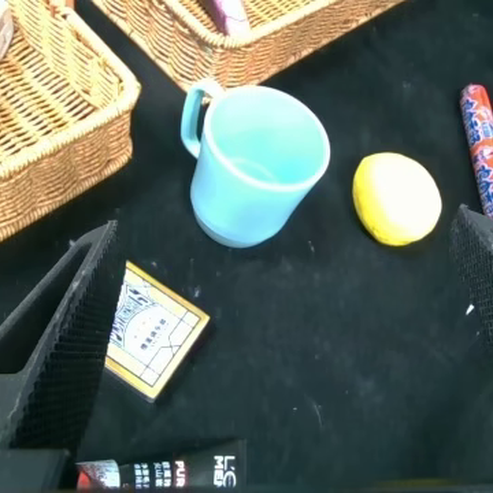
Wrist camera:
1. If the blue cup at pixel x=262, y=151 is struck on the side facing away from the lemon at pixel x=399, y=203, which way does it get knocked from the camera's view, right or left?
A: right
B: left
A
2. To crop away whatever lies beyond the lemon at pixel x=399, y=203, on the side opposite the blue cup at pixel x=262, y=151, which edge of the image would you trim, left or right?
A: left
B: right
B
